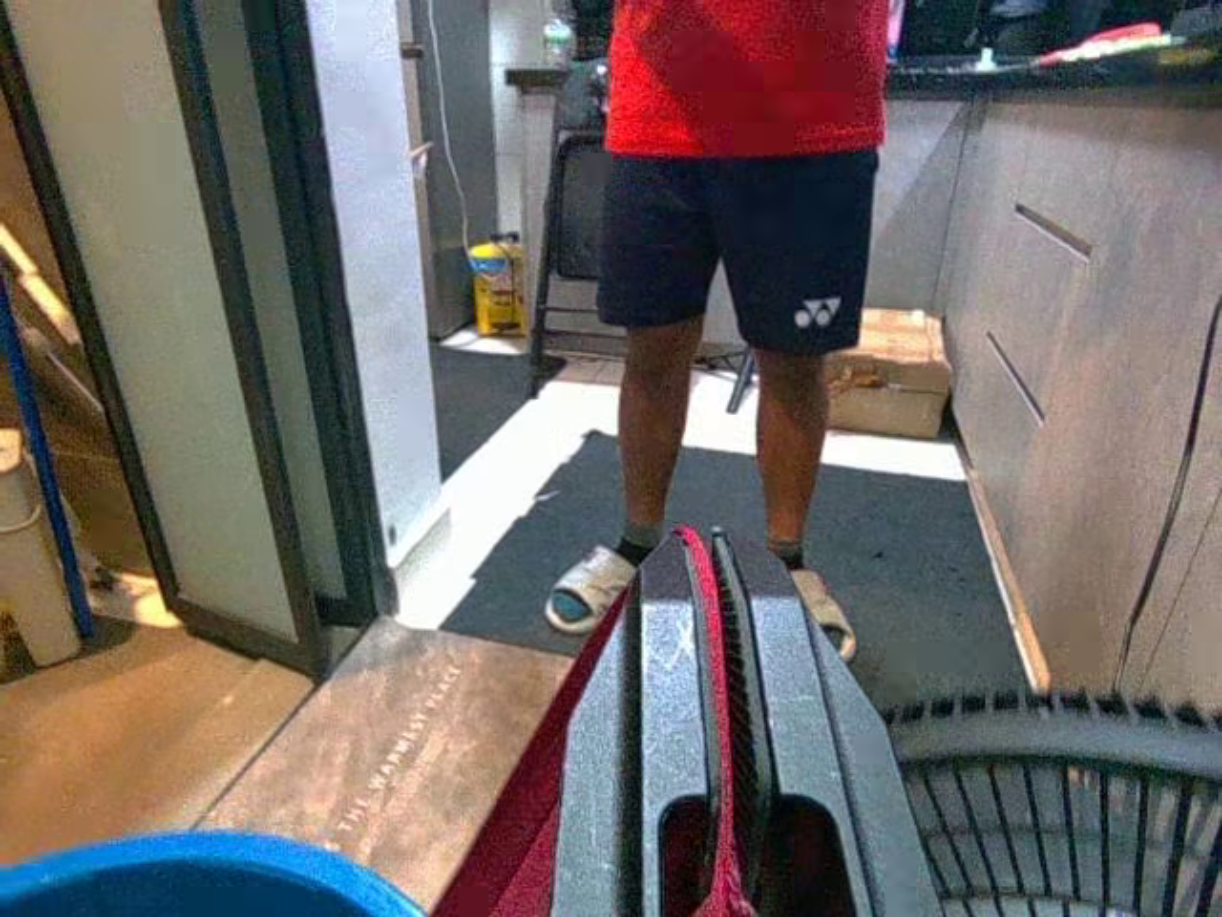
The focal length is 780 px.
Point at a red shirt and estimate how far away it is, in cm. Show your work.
Pixel: (715, 77)
Edges: (611, 78), (883, 78)
Apparent size = 883 - 611 = 272 px
True size ≈ 31.7 cm
Depth = focal length · true size / apparent size = 780 · 31.7 / 272 = 90.9 cm
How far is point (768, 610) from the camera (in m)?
0.09
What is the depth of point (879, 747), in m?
0.07
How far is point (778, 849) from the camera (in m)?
0.07
